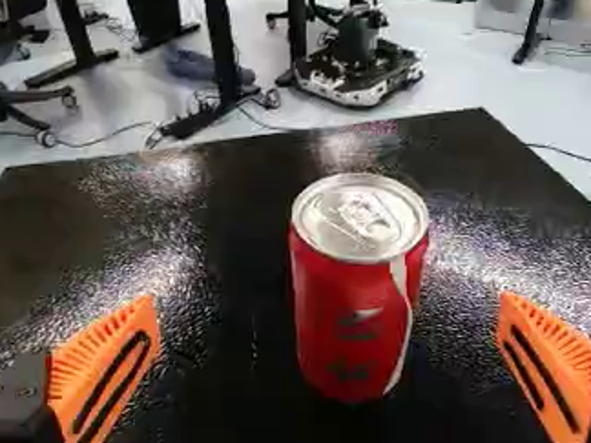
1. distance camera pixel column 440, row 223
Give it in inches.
~12.4 in
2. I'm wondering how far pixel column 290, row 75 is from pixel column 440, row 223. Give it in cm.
~222.8 cm
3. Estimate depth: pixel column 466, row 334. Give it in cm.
~24.4 cm
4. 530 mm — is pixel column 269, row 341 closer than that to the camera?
yep
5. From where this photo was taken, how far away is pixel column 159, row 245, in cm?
~31.3 cm
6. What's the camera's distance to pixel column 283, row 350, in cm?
~24.4 cm
